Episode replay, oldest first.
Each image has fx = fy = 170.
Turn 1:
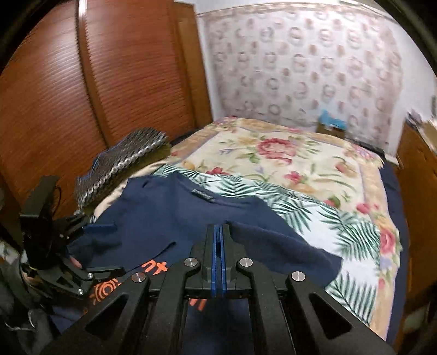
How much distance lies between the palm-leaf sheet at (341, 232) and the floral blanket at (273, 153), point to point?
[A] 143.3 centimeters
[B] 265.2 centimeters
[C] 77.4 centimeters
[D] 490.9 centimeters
C

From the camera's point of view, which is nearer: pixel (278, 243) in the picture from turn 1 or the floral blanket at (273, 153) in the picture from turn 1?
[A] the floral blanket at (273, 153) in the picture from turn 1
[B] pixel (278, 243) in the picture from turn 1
B

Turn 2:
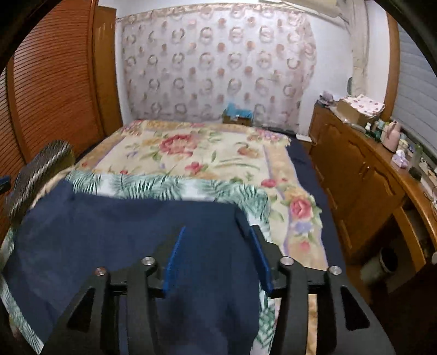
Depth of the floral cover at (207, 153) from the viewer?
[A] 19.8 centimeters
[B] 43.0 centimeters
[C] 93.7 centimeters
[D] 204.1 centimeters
C

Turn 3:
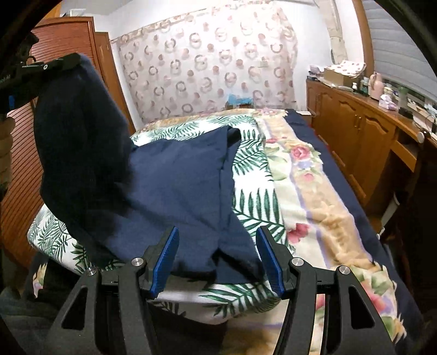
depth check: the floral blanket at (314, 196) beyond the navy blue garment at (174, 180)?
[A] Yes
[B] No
A

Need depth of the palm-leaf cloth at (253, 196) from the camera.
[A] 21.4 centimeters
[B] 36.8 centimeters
A

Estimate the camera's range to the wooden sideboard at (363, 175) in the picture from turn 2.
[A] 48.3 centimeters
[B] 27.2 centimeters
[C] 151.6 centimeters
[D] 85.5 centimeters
D

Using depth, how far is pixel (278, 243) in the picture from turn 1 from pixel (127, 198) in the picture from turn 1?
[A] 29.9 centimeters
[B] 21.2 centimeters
A

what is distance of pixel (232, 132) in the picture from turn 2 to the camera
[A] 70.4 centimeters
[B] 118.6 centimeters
B

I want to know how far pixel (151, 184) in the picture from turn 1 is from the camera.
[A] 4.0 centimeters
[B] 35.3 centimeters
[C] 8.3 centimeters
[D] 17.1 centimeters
B

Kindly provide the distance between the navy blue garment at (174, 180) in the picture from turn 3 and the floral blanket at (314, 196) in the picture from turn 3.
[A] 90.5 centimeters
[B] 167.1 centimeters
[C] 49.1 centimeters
C

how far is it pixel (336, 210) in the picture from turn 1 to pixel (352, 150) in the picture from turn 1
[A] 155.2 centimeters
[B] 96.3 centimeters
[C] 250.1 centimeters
B

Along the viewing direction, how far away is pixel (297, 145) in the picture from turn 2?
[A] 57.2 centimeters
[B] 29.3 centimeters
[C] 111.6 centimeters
C

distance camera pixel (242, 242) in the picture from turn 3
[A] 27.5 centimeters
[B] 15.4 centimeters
B

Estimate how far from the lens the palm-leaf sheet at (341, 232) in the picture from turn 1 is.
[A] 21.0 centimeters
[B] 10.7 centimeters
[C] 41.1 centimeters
A

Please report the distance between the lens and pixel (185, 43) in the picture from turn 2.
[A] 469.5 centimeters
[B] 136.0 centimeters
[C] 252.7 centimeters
B

